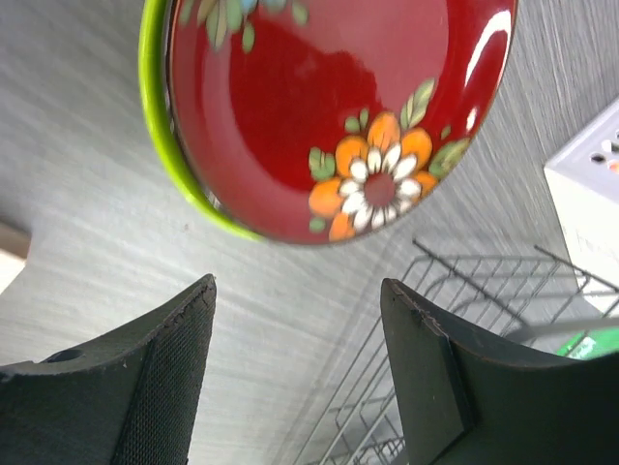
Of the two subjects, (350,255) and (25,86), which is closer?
(25,86)

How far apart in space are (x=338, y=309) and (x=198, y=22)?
0.787ft

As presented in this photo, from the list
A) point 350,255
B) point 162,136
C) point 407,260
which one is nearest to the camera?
point 162,136

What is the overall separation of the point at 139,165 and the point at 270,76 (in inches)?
3.20

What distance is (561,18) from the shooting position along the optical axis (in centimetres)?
22.9

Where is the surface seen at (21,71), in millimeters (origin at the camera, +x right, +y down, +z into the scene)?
(-109, -61, 141)

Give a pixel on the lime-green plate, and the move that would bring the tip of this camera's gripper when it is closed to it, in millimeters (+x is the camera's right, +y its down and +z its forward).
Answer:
(161, 125), offset (-48, -55, -21)

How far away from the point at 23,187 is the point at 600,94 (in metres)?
0.376

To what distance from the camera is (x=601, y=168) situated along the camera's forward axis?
28.4 centimetres

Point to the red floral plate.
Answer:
(328, 107)

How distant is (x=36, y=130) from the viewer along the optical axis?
154 millimetres

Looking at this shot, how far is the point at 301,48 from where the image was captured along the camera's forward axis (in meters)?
0.141

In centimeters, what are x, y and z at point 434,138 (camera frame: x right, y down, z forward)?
(6.4, -4.9, 19.4)

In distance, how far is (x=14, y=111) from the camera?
148 millimetres

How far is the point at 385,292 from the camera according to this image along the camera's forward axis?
13.8 cm

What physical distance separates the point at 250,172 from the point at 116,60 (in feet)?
0.231

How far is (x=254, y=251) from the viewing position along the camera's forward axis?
0.239m

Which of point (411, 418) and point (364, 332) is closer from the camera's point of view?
point (411, 418)

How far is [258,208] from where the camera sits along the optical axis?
0.536 ft
